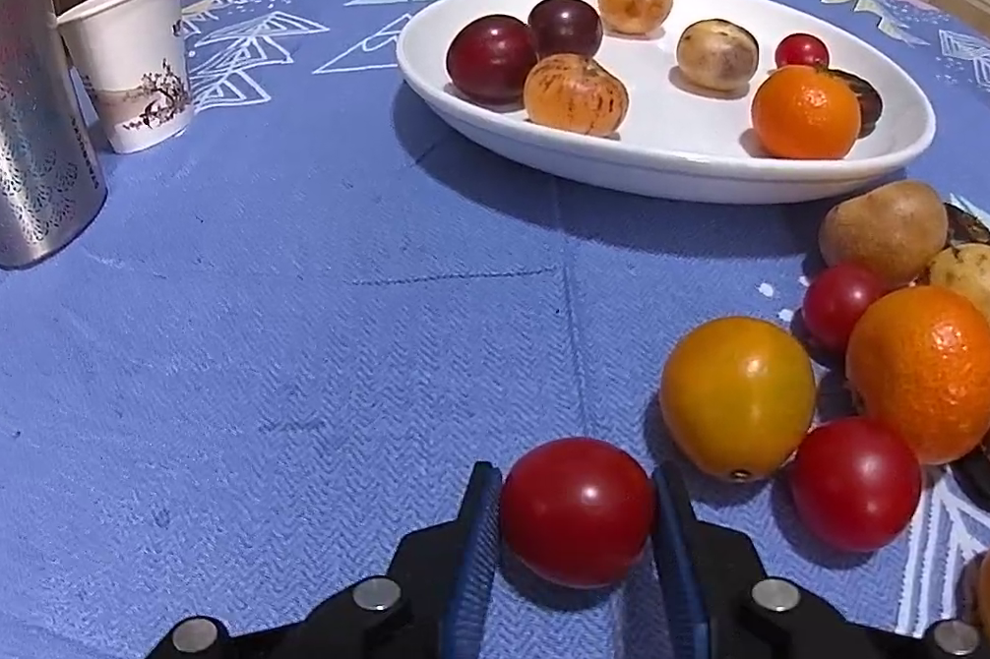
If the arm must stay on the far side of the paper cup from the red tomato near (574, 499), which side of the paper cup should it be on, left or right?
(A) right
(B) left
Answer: B
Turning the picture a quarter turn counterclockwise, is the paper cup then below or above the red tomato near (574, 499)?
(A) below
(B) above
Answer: A
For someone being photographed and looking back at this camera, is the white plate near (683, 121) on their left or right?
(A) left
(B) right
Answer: A
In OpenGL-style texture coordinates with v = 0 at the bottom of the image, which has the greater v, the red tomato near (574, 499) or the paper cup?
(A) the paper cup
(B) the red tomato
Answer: A
